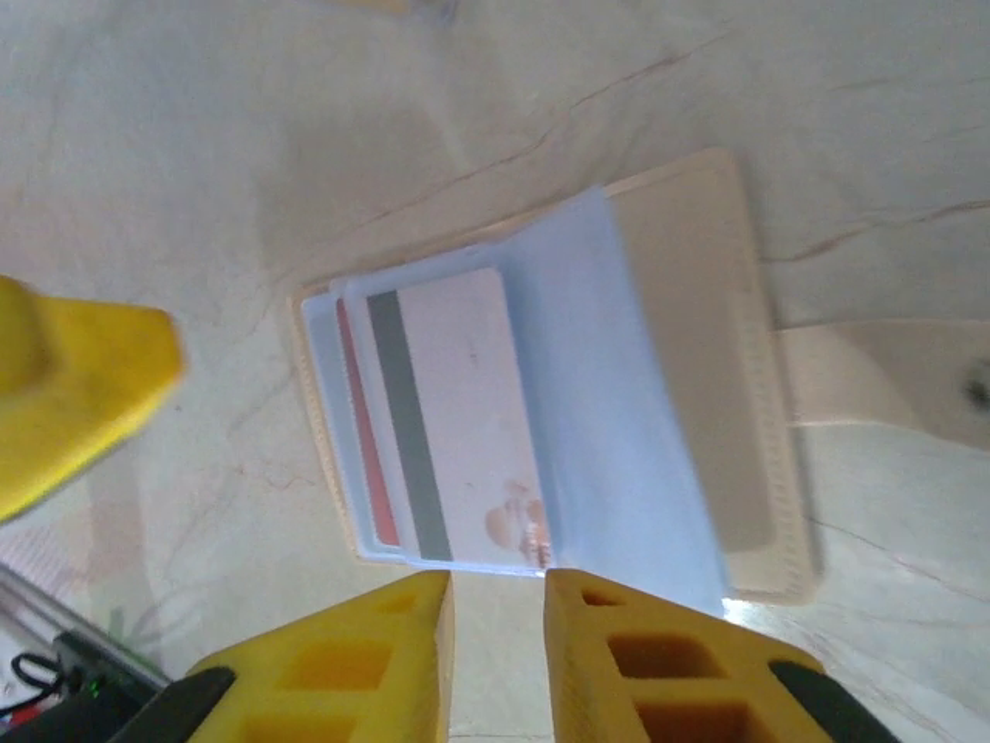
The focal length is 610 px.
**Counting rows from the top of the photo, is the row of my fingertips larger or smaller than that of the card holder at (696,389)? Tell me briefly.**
The row number is larger for the fingertips.

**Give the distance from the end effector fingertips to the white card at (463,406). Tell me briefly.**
Something like 8.9 centimetres.

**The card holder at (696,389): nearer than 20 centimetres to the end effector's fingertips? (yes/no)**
yes

